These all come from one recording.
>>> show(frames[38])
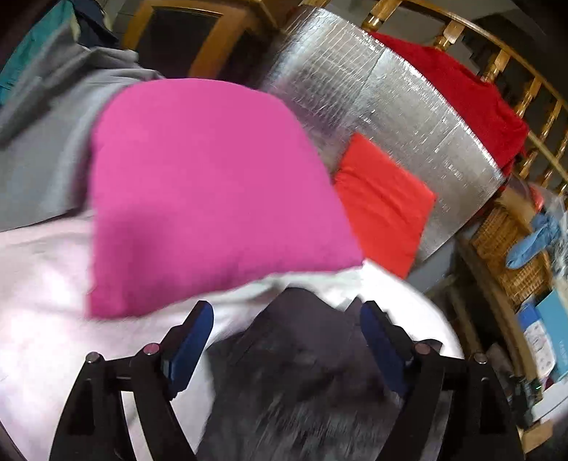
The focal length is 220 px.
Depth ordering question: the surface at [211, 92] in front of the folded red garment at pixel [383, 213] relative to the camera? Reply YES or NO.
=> YES.
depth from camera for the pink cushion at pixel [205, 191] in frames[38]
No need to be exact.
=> 228 millimetres.
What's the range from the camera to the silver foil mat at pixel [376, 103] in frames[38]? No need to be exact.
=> 607 millimetres.
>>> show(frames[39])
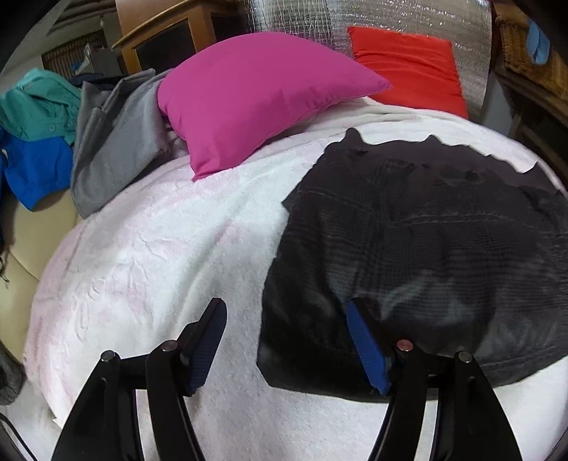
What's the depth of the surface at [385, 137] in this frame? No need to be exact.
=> 314 millimetres.
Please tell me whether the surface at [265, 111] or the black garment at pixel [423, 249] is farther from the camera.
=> The surface at [265, 111].
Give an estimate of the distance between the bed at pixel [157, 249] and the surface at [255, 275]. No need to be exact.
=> 129 millimetres.
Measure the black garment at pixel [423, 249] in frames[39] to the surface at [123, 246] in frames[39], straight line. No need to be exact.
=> 331 millimetres.
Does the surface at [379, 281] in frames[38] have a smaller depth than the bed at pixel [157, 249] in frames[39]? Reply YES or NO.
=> NO.
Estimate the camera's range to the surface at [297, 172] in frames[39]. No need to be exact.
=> 269 millimetres.
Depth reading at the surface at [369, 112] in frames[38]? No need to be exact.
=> 629 millimetres.
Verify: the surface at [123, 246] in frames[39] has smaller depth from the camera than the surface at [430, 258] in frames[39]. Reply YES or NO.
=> NO.
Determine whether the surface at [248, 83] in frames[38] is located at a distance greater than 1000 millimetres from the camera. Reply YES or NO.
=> NO.
